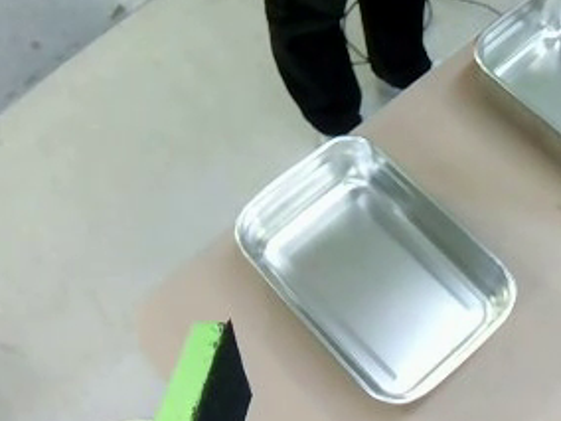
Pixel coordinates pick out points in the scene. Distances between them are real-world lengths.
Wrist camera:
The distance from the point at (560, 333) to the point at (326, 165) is 22 cm.
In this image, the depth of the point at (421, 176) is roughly 57 cm.
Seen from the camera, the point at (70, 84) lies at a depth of 182 cm.
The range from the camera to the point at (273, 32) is 128 cm.
